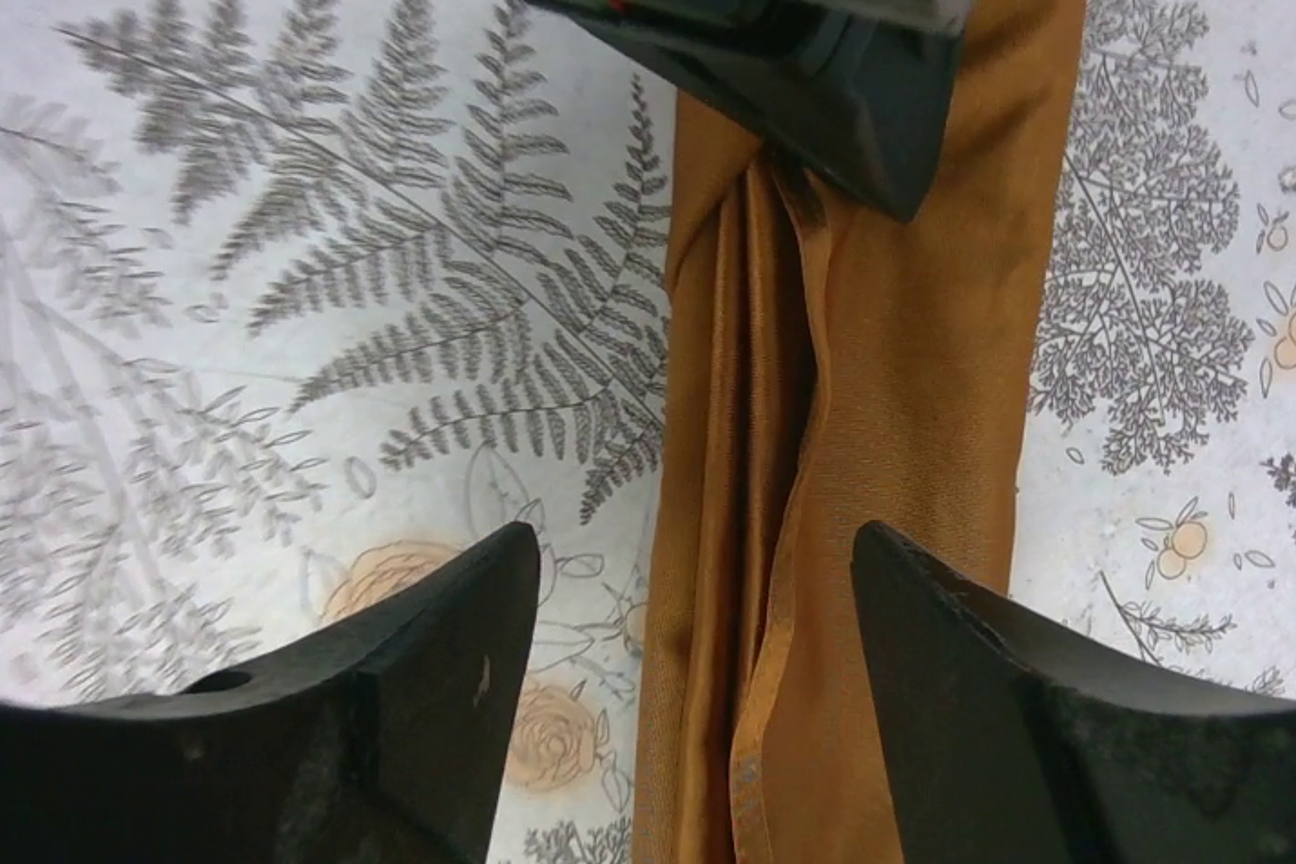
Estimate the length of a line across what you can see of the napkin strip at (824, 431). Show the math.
Actual size ≈ 7.9 cm
Opposite edges: (668, 421), (1018, 445)
Size in the image = √((1018 − 668)² + (445 − 421)²) = 351 px
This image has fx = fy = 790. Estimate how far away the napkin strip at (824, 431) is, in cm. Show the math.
Distance from the camera = focal length × actual size ÷ size in the image = 790 × 7.9 ÷ 351 = 17.8 cm
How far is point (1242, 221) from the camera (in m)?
0.19
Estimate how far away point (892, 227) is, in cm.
16.9
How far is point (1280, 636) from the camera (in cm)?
20.9
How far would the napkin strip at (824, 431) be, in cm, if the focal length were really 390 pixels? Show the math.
Distance from the camera = focal length × actual size ÷ size in the image = 390 × 7.9 ÷ 351 = 8.8 cm
